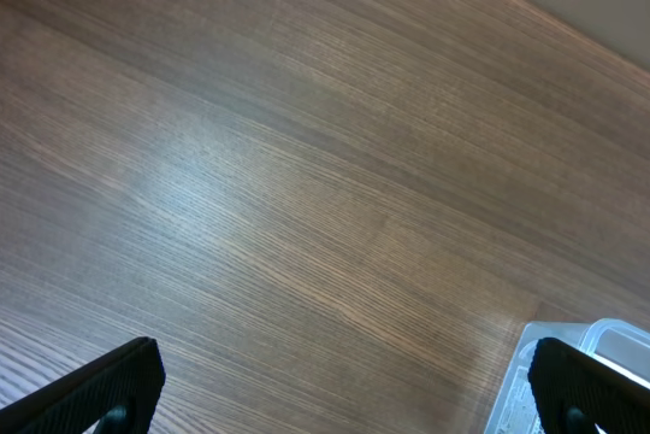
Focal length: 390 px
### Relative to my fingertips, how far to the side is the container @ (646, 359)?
28.1 cm right

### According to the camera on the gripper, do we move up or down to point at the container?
down

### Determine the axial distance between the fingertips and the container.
20.0 cm

